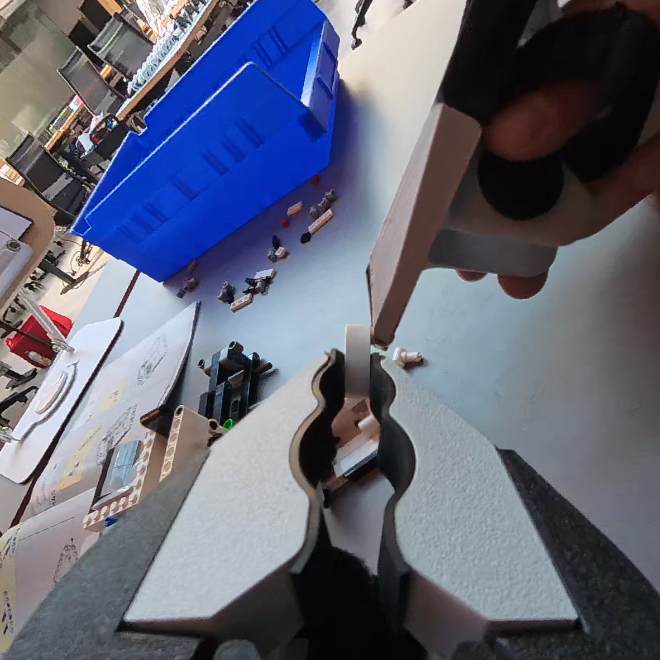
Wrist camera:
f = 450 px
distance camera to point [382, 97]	47.1 centimeters
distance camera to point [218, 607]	6.0 centimeters
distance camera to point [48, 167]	476.0 centimeters
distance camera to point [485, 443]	9.3 centimeters
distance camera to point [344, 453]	22.1 centimeters
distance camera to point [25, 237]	53.3 centimeters
